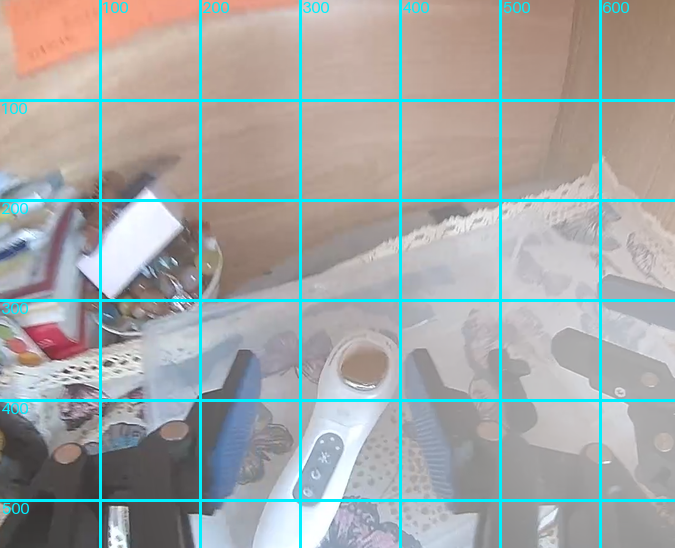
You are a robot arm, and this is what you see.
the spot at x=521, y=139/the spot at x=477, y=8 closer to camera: the spot at x=477, y=8
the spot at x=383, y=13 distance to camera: 9.5 inches
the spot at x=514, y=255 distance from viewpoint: 12.2 inches
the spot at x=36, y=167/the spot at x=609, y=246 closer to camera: the spot at x=36, y=167
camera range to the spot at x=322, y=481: 6.6 inches
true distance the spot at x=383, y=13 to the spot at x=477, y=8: 3.8 inches
